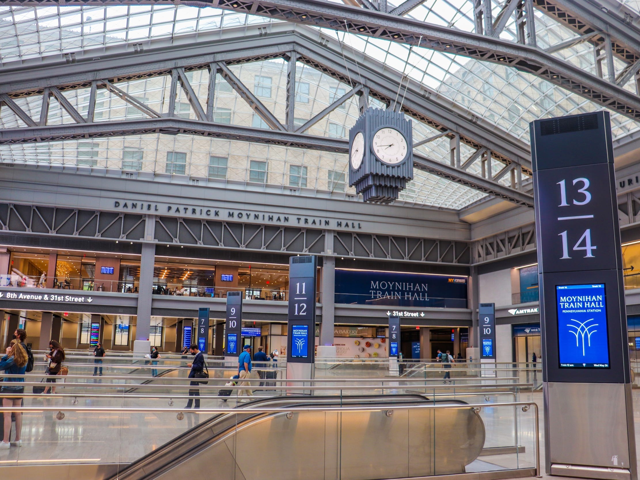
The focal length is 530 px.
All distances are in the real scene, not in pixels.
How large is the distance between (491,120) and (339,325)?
870 inches

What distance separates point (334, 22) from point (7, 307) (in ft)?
105

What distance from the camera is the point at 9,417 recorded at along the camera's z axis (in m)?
5.96

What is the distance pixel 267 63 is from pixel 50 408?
3342cm

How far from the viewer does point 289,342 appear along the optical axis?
18203 millimetres

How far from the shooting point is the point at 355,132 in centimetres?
1756

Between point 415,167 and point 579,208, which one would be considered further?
point 415,167

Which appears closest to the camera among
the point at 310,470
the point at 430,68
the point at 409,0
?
the point at 310,470

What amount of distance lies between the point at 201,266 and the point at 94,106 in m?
24.3

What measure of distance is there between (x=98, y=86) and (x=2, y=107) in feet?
27.7

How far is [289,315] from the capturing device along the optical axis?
18.6 meters

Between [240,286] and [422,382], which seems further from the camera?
[240,286]

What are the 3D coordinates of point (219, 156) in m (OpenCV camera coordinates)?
(-7.79, -6.46, 41.41)

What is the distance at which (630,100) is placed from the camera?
19.5 metres

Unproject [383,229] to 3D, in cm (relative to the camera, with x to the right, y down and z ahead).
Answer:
(533, -91, 4491)

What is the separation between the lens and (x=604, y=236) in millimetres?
7426

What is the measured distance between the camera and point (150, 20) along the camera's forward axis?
27719 mm

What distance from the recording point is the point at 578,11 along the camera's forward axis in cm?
1853

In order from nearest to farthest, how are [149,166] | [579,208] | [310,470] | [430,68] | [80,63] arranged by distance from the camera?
[310,470] < [579,208] < [80,63] < [430,68] < [149,166]

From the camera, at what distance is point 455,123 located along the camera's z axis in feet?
101

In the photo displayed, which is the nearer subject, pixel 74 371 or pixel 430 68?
pixel 74 371

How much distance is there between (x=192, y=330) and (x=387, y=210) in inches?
761

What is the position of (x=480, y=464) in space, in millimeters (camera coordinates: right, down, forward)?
(2189, 3069, 7305)
